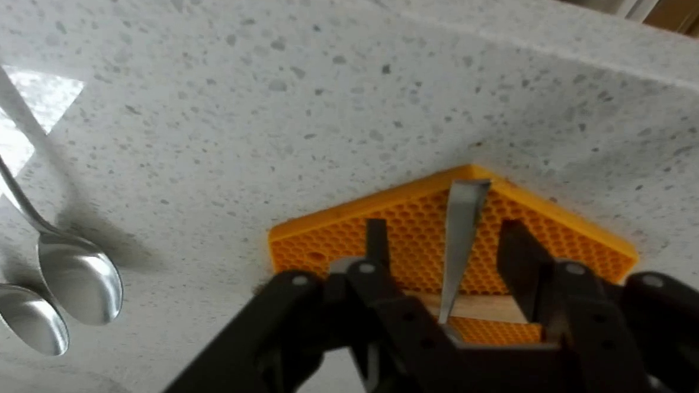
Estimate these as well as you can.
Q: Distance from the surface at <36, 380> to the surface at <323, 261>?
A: 437 mm
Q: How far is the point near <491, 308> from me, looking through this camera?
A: 219 mm
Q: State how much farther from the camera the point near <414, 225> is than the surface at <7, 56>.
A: 41 mm
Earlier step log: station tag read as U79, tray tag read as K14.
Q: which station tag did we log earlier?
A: The station tag was U79.
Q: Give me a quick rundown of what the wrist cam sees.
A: A black gripper is over a speckled pale countertop, above an orange mat-like item with a honeycomb texture. A slim metal piece and a strip of light wood-colored material show up between the jaws. Two shiny metal spoons are off to the left.
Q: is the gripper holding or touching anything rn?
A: A slim metal piece is between the jaws, but I can't tell from this view whether they're actually gripping it.
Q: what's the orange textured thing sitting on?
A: the speckled countertop
